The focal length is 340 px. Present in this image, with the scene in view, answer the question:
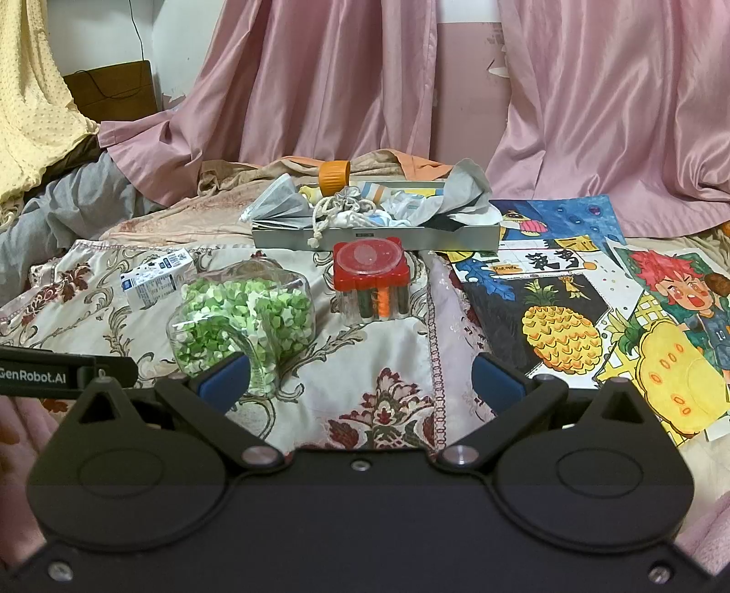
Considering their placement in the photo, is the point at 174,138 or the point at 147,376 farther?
the point at 174,138

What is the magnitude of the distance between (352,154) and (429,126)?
0.708 feet

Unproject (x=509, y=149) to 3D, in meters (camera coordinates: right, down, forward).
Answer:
(0.309, -0.340, 0.651)

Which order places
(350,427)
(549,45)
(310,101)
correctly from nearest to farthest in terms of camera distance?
1. (350,427)
2. (549,45)
3. (310,101)

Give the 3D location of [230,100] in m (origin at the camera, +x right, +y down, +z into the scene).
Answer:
(-0.335, -0.500, 0.684)

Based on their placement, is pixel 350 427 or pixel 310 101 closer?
pixel 350 427

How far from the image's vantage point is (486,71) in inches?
27.67

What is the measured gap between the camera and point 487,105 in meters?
0.74

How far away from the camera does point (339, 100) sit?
73.6 centimetres

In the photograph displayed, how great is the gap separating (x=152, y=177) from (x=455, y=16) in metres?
0.88

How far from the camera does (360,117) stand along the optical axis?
80.6 centimetres

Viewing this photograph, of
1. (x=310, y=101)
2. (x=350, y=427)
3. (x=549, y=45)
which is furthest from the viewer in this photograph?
(x=310, y=101)

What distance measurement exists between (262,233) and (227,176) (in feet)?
1.39

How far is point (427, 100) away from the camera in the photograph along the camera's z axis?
0.76 meters

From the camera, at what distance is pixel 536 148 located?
640 millimetres

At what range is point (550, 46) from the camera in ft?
1.79

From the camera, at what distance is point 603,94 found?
52.6 centimetres

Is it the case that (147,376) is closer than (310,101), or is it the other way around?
(147,376)

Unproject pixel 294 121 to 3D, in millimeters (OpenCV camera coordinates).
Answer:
(-191, -481, 793)

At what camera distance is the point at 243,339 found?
277 millimetres

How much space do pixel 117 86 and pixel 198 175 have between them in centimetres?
103.0

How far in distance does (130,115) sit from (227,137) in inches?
36.92

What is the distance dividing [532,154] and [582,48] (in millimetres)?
318
